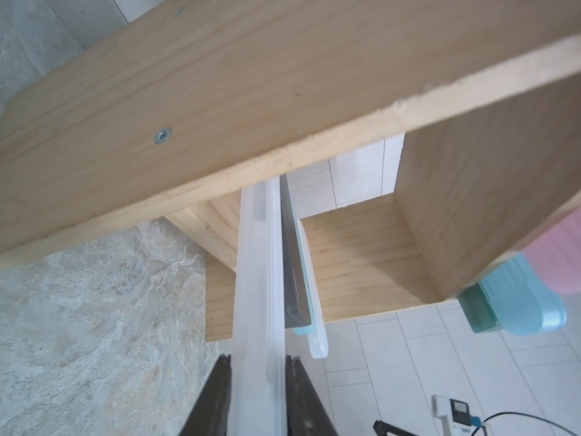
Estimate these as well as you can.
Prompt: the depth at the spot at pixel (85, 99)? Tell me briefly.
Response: Its depth is about 16 cm.

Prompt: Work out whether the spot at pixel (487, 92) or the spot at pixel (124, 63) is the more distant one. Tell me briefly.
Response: Farther: the spot at pixel (124, 63)

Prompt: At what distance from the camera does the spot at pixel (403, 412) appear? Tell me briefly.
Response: 70 cm.

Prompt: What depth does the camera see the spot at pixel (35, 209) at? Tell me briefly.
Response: It's about 12 cm away.

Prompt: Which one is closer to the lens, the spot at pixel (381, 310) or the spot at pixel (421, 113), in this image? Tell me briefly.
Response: That's the spot at pixel (421, 113).

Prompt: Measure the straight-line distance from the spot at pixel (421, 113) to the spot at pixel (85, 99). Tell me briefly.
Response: I get 21 cm.

